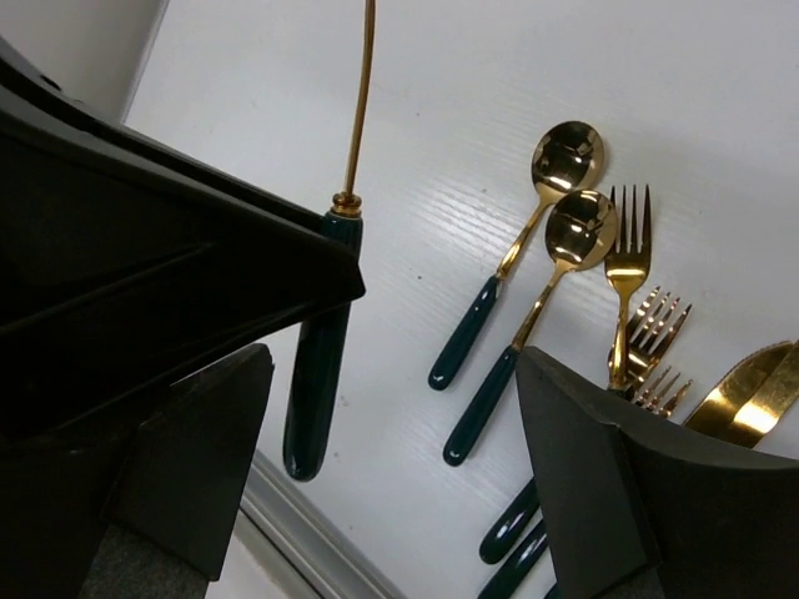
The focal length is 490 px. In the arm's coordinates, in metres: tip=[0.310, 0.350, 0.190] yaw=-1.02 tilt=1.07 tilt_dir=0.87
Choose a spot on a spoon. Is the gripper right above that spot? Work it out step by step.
Spoon: at (583, 221)
Spot straight below the gripper: (541, 357)
Error right in the picture ≈ 0.032 m
Error up in the picture ≈ 0.074 m
Picture right, in the arm's axes = (cos(yaw), sin(yaw)) = (cos(-1.02), sin(-1.02)) = (0.523, -0.852)
Picture up, in the arm's axes = (-sin(yaw), cos(yaw)) = (0.852, 0.523)
Move = error right × picture right + error up × picture up = 0.032 × (0.523, -0.852) + 0.074 × (0.852, 0.523) = (0.080, 0.011) m
Goal = tip + move = (0.310, 0.350) + (0.080, 0.011) = (0.390, 0.361) m
Length of the move = √(0.080² + 0.011²) = 0.081 m
Lined up (within 0.02 m)? 0.081 ≥ 0.02, so no
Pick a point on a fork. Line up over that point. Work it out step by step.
Fork: at (628, 261)
Spot straight below the gripper: (541, 357)
Error right in the picture ≈ 0.052 m
Error up in the picture ≈ 0.052 m
Picture right, in the arm's axes = (cos(yaw), sin(yaw)) = (cos(-1.02), sin(-1.02)) = (0.523, -0.852)
Picture up, in the arm's axes = (-sin(yaw), cos(yaw)) = (0.852, 0.523)
Move = error right × picture right + error up × picture up = 0.052 × (0.523, -0.852) + 0.052 × (0.852, 0.523) = (0.071, -0.017) m
Goal = tip + move = (0.310, 0.350) + (0.071, -0.017) = (0.381, 0.333) m
Length of the move = √(0.071² + (-0.017)²) = 0.073 m
Lined up already (within 0.02 m)? 0.073 ≥ 0.02, so no
